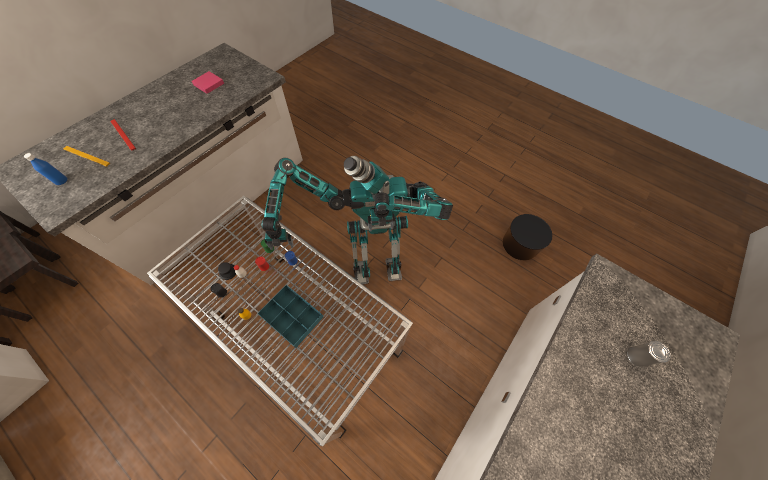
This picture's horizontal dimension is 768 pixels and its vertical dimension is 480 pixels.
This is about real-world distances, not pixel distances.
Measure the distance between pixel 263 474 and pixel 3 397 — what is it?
1755mm

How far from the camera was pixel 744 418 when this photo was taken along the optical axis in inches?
78.94

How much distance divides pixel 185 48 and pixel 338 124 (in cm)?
158.4

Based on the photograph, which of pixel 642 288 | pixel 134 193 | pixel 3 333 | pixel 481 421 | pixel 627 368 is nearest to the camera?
pixel 627 368

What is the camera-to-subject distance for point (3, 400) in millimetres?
2073

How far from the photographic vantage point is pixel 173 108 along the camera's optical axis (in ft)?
7.562

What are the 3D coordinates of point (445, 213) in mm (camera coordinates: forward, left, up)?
(1432, -275, 119)

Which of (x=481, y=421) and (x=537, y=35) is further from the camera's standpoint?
(x=537, y=35)

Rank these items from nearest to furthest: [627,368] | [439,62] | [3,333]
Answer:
[627,368] < [3,333] < [439,62]

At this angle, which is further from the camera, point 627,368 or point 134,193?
point 134,193

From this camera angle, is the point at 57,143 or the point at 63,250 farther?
the point at 63,250

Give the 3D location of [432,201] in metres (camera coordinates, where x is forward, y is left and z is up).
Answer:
(1.423, -0.216, 0.171)

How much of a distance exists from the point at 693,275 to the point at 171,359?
4.299 meters

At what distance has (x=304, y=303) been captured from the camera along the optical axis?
5.580 ft

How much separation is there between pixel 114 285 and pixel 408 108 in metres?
3.336

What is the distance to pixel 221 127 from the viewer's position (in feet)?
7.656

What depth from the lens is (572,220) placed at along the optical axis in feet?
9.910

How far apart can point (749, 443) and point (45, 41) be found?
5.332 m

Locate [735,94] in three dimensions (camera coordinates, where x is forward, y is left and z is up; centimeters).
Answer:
(363.2, -399.3, 165.3)

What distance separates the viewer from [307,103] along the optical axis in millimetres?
3747

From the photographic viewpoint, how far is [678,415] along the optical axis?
4.627 ft

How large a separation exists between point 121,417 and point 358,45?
15.226 ft

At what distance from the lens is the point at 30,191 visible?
192.5 centimetres
